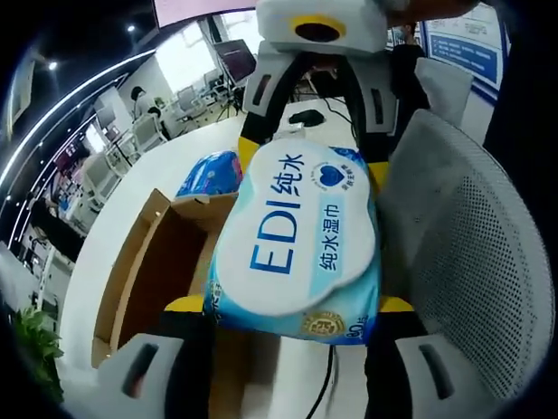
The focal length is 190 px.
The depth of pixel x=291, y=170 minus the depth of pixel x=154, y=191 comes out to -16 centimetres.
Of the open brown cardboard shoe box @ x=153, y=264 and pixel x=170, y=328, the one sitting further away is the open brown cardboard shoe box @ x=153, y=264.
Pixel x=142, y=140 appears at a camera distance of 209 centimetres.
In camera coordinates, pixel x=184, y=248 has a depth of 29 centimetres.
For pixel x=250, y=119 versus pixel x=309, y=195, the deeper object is pixel x=250, y=119.
